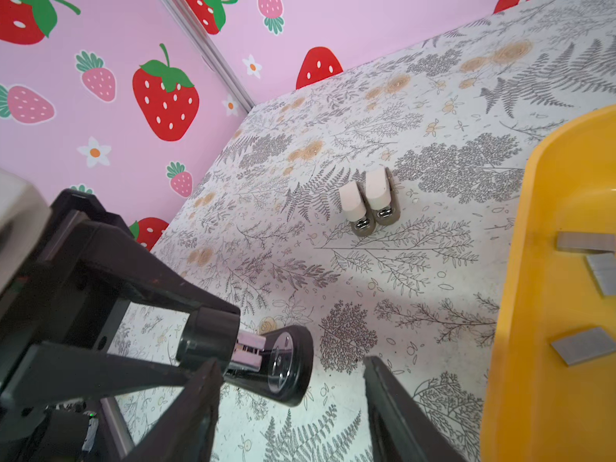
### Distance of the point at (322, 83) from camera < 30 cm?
No

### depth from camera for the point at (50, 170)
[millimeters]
The camera is 506 mm from the point at (50, 170).

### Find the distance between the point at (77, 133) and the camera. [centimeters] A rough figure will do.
Roughly 53 cm.

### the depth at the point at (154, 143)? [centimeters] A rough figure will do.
65 cm or so.

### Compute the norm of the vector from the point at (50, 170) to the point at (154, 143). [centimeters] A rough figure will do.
Around 22 cm.

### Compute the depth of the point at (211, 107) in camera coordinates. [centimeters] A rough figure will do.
About 76 cm from the camera.

